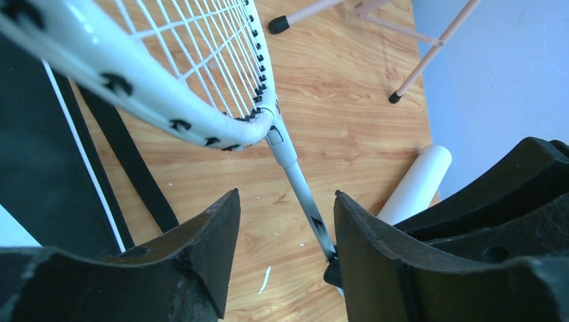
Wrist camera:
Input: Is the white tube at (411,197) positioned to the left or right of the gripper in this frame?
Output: I'd say right.
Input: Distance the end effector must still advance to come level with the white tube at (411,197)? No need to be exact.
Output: 20 centimetres ahead.
